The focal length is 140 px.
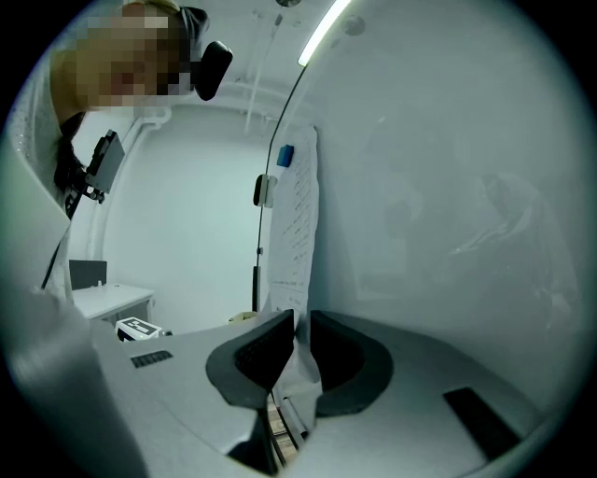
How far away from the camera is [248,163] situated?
5.799 feet

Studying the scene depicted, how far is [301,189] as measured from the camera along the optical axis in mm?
161

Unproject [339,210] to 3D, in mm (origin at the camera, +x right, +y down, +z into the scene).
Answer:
(30, -22, 106)

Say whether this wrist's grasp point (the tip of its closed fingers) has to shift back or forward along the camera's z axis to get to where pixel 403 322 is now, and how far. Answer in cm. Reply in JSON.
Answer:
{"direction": "back", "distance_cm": 5.5}

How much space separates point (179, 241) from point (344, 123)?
75.16 inches

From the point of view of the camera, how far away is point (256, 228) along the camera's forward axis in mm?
1758

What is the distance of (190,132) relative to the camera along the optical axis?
140.9cm

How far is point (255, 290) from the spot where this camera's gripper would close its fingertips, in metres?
0.47

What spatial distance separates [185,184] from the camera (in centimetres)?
139.5

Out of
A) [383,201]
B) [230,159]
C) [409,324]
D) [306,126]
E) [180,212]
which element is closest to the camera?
[409,324]

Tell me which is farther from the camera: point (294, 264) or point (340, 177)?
point (294, 264)

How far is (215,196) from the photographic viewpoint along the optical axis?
61.38 inches

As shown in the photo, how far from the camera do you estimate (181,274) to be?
1320 millimetres

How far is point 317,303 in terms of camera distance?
0.413ft

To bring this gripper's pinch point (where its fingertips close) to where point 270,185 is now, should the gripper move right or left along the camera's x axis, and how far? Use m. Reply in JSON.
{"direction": "left", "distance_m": 0.090}

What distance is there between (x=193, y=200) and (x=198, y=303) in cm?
124.4

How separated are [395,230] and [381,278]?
0.03 meters

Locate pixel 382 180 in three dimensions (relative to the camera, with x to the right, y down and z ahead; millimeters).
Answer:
(47, -33, 71)

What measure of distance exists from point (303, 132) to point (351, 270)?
0.682ft

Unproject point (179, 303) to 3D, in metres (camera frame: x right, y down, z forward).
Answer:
(-1.422, 0.765, 1.267)

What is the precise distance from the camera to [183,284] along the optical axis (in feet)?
4.32

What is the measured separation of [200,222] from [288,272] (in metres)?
1.78

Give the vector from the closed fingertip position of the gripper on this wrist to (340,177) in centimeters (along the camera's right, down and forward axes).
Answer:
(3.9, -10.3, 0.2)

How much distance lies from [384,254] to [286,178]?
0.21 m

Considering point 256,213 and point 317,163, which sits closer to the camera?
point 317,163

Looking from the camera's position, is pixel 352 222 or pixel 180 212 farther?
pixel 180 212

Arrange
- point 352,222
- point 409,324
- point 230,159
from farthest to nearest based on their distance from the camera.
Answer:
point 230,159 > point 352,222 > point 409,324
